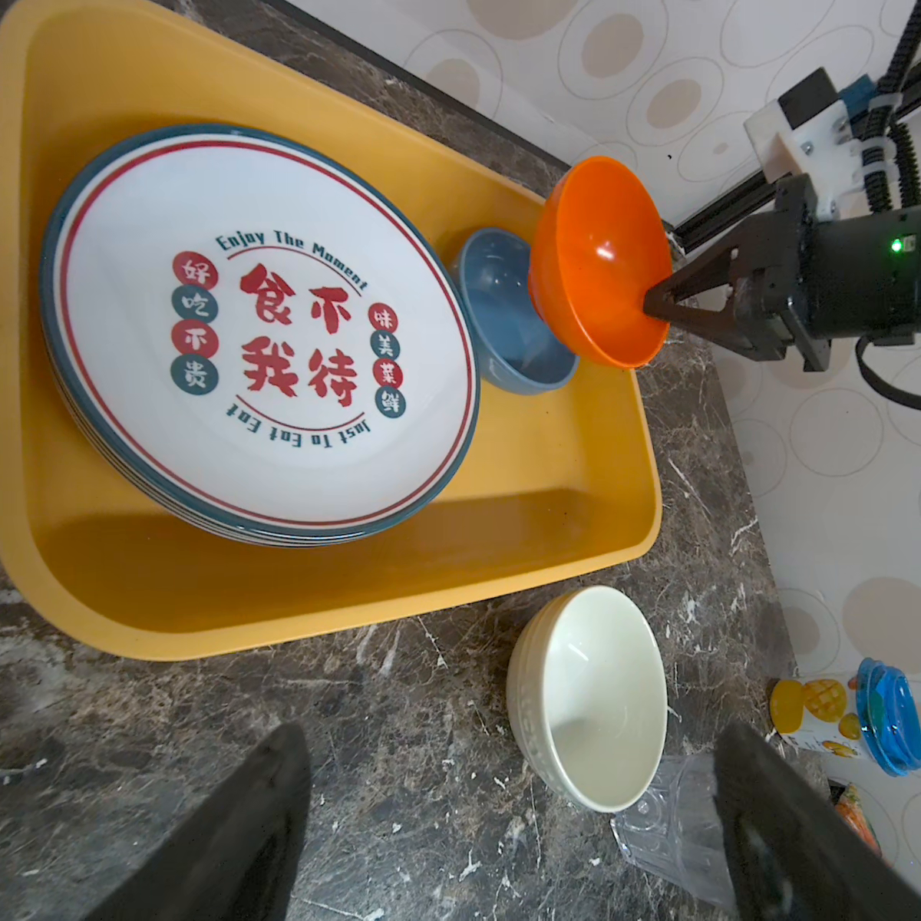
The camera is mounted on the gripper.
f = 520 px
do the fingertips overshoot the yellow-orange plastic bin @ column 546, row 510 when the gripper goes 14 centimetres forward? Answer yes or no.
no

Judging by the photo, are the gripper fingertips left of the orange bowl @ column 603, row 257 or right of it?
left

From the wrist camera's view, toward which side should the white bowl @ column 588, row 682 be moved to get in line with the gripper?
left

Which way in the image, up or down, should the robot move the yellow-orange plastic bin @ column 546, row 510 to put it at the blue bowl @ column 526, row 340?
up

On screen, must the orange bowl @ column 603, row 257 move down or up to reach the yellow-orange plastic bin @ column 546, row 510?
down

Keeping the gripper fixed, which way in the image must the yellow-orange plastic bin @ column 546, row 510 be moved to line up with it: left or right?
left

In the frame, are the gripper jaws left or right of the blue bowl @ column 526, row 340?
left

